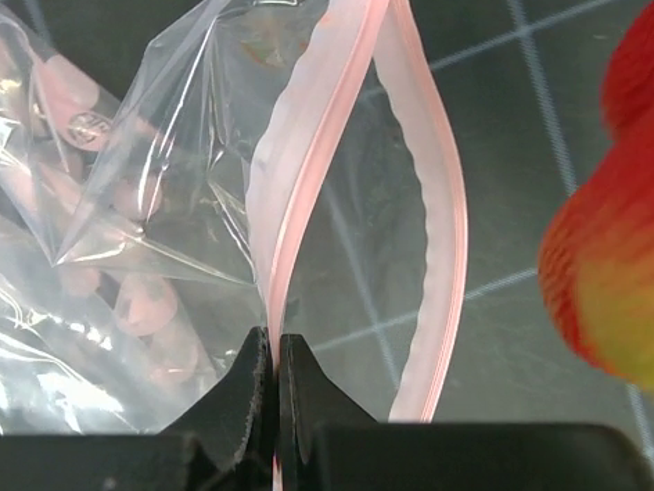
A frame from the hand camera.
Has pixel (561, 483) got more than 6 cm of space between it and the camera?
nope
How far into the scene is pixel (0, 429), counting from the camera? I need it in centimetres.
27.8 cm
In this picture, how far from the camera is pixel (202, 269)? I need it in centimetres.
27.0 cm
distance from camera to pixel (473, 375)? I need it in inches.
10.8 in
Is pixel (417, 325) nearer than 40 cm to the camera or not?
yep
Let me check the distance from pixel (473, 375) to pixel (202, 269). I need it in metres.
0.145 m
